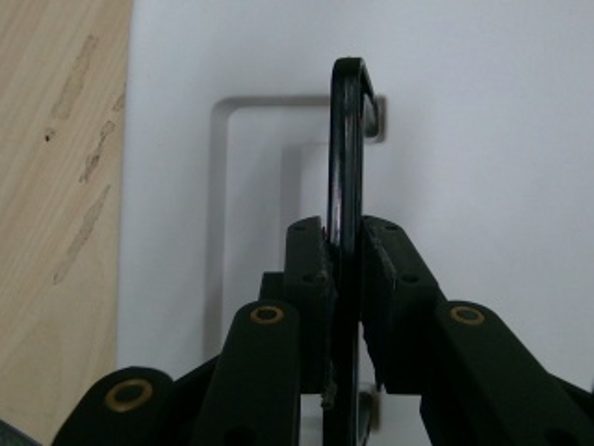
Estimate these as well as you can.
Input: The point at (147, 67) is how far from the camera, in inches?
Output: About 5.8in.
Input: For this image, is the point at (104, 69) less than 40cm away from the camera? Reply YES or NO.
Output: YES
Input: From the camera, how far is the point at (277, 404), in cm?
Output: Estimated at 5.3cm.
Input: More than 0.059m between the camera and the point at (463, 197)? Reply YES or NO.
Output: YES
